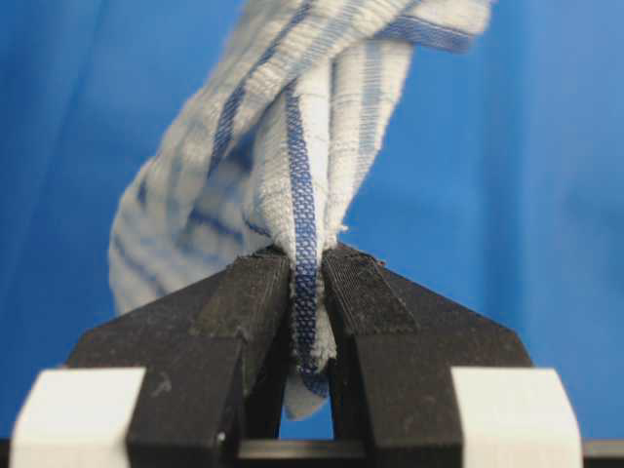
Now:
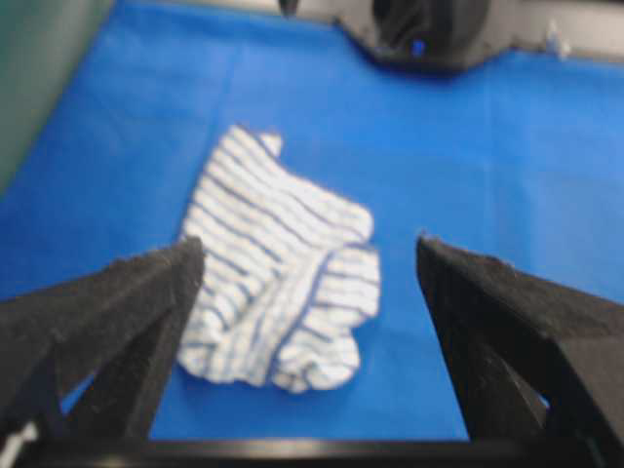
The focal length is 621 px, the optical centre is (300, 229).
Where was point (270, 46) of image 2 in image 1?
out of view
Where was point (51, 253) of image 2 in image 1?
out of view
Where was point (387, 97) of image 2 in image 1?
out of view
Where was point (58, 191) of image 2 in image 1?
out of view
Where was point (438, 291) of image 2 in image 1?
on the gripper
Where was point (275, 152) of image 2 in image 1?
out of view
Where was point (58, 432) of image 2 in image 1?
on the gripper
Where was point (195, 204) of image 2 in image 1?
out of view
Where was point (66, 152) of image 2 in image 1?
out of view
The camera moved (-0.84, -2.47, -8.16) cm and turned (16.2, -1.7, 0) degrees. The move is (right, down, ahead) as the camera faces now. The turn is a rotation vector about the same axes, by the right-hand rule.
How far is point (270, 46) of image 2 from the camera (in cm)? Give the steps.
Match in image 1: out of view, so can't triangulate
Depth by eye ~ 67.3 cm
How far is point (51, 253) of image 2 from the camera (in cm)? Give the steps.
Match in image 1: out of view, so can't triangulate
Depth by eye ~ 49.2 cm
